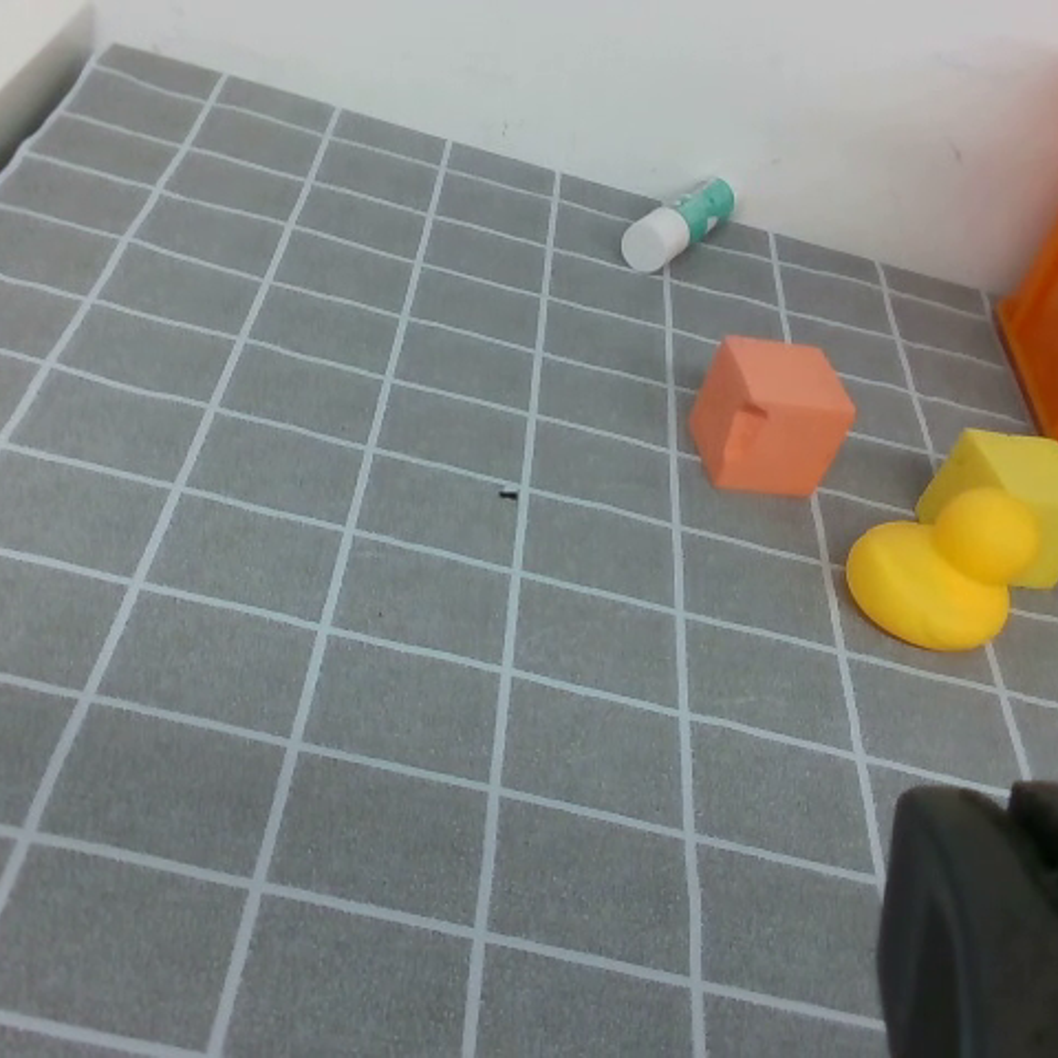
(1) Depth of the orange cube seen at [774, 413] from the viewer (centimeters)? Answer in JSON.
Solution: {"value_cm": 43.0}
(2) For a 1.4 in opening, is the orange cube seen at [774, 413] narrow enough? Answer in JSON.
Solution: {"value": false}
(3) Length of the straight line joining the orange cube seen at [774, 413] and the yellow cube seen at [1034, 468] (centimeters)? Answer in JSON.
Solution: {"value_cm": 8.0}
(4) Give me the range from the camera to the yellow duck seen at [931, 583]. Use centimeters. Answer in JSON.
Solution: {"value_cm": 40.0}
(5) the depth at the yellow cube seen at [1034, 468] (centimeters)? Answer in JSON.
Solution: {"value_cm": 41.5}
